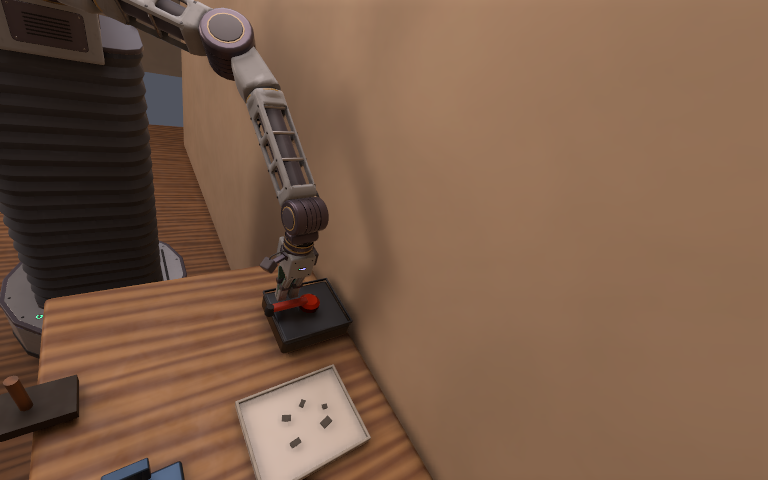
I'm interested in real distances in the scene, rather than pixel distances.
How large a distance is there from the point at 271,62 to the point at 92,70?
1.574ft

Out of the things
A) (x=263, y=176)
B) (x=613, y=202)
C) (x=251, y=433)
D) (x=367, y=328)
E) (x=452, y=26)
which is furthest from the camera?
(x=263, y=176)

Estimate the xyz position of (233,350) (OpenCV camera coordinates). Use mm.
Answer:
(-340, 250, 750)

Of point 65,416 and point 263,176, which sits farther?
point 263,176

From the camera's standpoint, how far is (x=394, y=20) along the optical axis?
0.618m

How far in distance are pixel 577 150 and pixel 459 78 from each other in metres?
0.221

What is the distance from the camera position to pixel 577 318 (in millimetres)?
417

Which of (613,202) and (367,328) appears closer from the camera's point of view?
(613,202)

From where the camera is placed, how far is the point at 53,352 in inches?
24.99

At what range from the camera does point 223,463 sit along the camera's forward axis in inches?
23.05

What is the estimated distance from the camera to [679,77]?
31.7 centimetres

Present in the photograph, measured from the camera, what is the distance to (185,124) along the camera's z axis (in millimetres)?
2674

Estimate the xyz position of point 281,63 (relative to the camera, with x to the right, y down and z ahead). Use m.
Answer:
(-0.323, -0.556, 1.046)

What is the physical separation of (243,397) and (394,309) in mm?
357

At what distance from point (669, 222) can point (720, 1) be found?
19.6 cm

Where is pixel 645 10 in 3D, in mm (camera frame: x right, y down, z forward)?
(261, -229, 331)

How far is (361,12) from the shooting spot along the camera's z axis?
69.4cm

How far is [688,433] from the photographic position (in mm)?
342

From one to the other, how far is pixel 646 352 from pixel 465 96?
0.409 metres

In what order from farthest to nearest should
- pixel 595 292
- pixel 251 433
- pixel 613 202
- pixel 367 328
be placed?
pixel 367 328
pixel 251 433
pixel 595 292
pixel 613 202

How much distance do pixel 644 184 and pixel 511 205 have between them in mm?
154

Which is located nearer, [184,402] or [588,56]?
[588,56]

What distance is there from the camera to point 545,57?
41.2 cm
